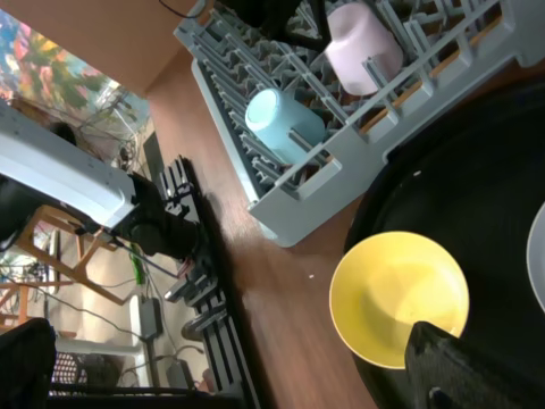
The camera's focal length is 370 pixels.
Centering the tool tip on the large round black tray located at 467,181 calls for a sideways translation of 23.4cm to the right.
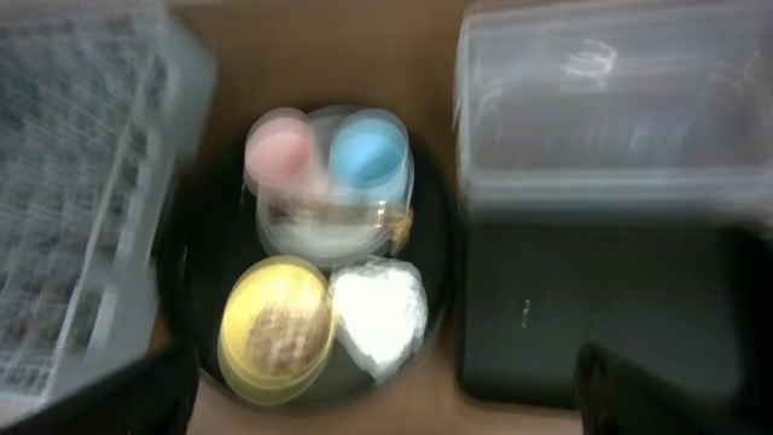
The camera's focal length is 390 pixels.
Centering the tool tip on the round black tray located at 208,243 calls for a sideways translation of 22.0cm to the left.
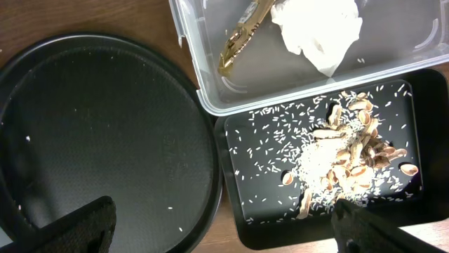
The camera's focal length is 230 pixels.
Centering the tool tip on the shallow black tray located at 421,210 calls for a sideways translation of 26.5cm to the right.
